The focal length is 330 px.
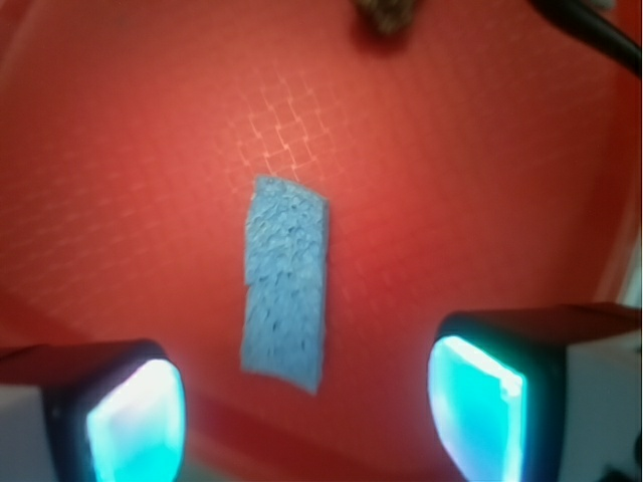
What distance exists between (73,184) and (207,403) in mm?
105

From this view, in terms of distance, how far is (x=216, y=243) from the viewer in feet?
0.425

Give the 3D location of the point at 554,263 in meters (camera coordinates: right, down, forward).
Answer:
(0.098, 0.007, 0.124)

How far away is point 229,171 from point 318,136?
0.037 m

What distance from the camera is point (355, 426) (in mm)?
129

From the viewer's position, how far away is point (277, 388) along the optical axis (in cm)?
13.0

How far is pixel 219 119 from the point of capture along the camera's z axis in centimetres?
12.8

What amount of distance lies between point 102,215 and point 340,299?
0.101 metres

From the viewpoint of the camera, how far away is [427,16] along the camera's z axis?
0.124 m

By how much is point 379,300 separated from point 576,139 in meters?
0.102

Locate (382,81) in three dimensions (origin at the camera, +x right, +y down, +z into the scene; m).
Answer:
(0.030, -0.063, 0.125)

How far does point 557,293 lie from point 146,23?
0.650ft

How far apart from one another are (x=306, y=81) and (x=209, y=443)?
14.9 cm

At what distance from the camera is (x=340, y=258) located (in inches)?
5.04

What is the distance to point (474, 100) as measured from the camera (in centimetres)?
12.4

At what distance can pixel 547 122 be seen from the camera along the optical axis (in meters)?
0.123

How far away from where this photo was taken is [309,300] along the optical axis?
11.1 centimetres

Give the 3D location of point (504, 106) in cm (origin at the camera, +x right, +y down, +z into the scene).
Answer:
(7.8, -5.4, 12.4)
